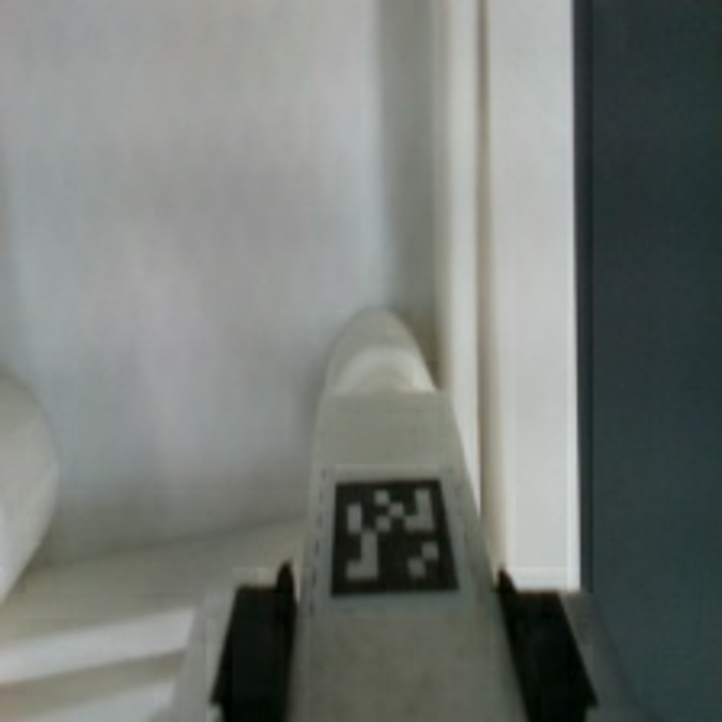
Where along the depth axis is the surface at column 159, row 401, counting from the camera? (in cm) Round it. Number only.
Answer:
16
how far away is the surface at column 156, row 356 from the camera in this shot
(in cm) Round it. Number only.
Answer:
15
Determine whether the surface at column 230, row 352 is located at a distance greater than 6 centimetres from the camera. Reply YES or NO.
Answer:
YES.
Check whether the distance from the camera to the surface at column 407, row 233 is below 22 centimetres. Reply YES or NO.
Answer:
YES.
I want to know how far the surface at column 233, row 359 is from the camera. (in cm) Round it. Number only.
Answer:
15
Estimate the camera's range to the surface at column 336, row 159. (in cm) Round it. Number only.
Answer:
15
How far back from the lens is the surface at column 98, row 501? (in cm) Round it. Number only.
Answer:
16
